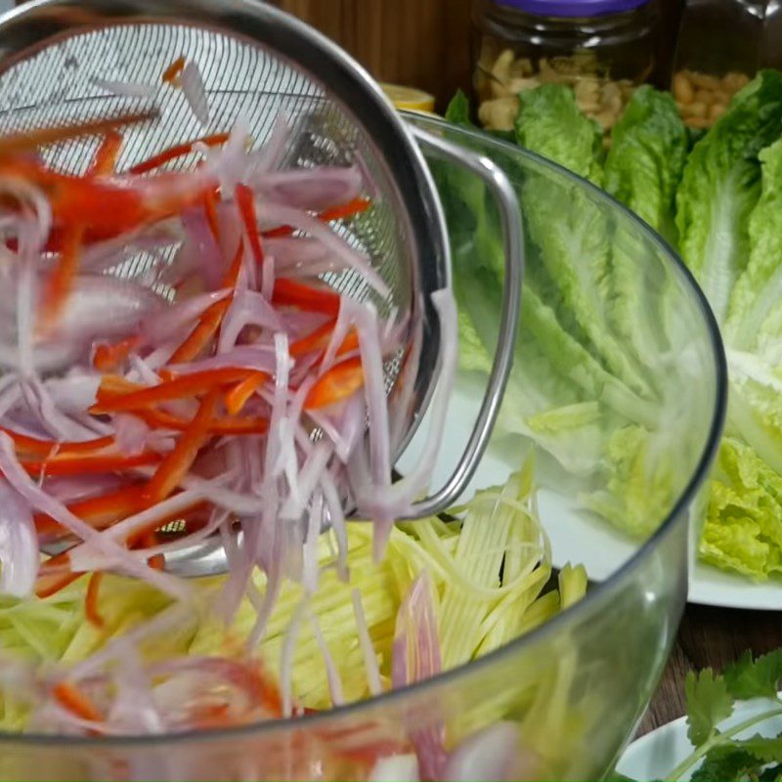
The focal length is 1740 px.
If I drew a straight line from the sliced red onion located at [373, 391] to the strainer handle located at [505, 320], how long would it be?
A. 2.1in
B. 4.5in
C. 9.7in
A. 2.1in
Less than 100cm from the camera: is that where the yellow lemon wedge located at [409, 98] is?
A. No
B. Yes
B. Yes
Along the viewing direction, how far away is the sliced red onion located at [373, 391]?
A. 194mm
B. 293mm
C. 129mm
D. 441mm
D. 441mm
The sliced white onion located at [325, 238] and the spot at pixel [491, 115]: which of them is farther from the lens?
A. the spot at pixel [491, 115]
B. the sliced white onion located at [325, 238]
A. the spot at pixel [491, 115]
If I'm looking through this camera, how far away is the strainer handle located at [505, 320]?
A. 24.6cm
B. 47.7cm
B. 47.7cm
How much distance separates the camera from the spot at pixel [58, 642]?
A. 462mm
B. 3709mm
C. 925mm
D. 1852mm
A. 462mm
